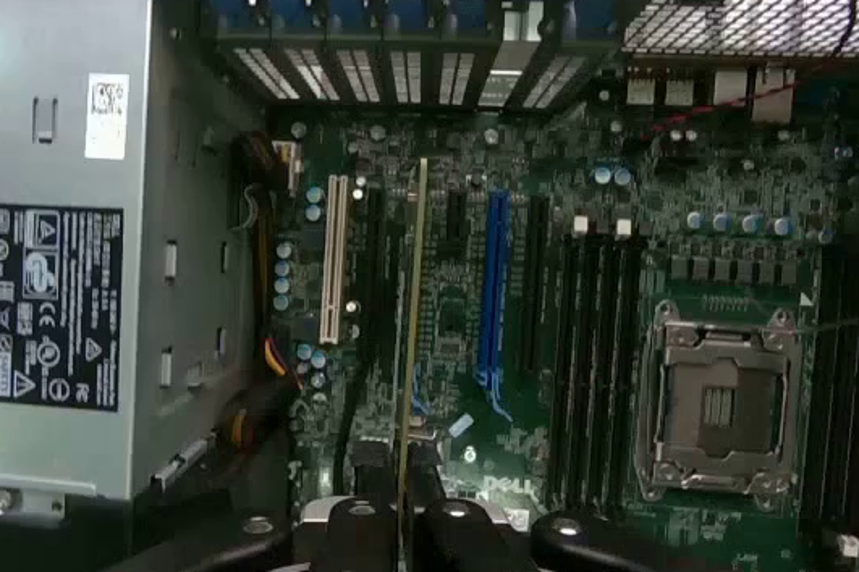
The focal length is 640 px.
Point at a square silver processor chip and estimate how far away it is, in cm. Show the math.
Location: (720, 382)
Edge pixels: (713, 490), (726, 324)
Apparent size = √((726 - 713)² + (490 - 324)²) = 167 px
Actual size ≈ 9.4 cm
Depth = focal length · actual size / apparent size = 640 · 9.4 / 167 = 36.0 cm
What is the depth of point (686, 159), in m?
0.362
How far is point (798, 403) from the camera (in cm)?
35.2
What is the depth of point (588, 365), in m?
0.362
